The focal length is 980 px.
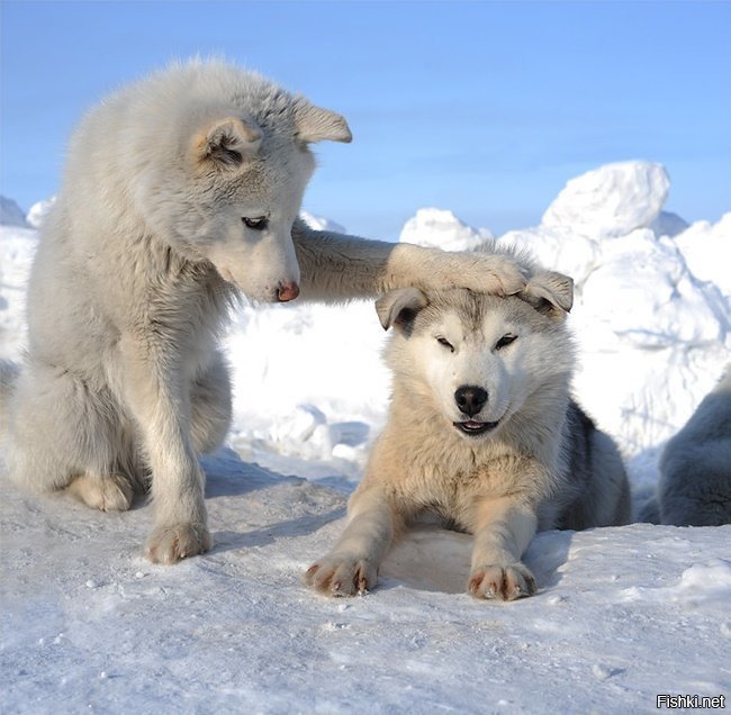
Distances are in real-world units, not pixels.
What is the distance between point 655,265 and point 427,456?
871 cm

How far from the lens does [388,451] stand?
4238 millimetres

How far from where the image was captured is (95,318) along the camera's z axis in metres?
4.25

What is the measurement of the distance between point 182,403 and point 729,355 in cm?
842

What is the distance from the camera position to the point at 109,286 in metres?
4.08

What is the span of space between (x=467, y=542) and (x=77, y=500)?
78.1 inches

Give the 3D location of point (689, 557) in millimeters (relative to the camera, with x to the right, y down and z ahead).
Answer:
(1141, 702, 3463)

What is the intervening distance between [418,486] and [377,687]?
1.76 meters

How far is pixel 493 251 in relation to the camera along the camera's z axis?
4492 mm

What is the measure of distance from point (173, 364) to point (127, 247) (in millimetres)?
522

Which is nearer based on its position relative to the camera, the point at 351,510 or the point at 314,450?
the point at 351,510

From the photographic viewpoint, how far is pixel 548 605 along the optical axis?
9.93ft

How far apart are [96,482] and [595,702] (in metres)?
3.05

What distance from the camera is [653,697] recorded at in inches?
89.8

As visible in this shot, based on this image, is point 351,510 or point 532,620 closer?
point 532,620

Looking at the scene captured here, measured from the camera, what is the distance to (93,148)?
4191 mm

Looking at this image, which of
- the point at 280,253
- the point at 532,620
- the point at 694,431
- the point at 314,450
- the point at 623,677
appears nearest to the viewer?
the point at 623,677

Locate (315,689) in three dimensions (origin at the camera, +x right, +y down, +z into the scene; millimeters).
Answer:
(-121, 805, 2385)

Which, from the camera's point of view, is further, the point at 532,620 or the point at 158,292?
the point at 158,292

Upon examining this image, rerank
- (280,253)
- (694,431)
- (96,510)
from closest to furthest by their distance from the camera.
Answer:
(280,253), (96,510), (694,431)

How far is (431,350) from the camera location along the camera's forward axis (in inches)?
159

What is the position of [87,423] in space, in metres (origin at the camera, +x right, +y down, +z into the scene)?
(-1.30, 0.31, 4.59)

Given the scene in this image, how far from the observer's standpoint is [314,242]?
14.6ft
